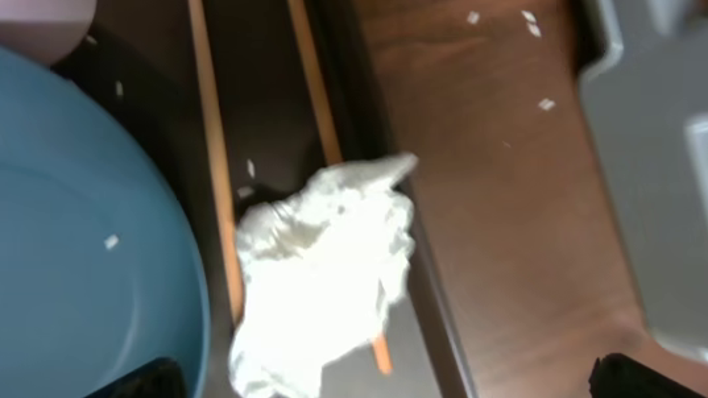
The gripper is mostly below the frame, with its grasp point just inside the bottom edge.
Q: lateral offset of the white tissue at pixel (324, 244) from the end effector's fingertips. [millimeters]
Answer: 27 millimeters to the left.
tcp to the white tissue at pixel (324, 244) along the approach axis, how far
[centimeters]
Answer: 9.0 centimeters.
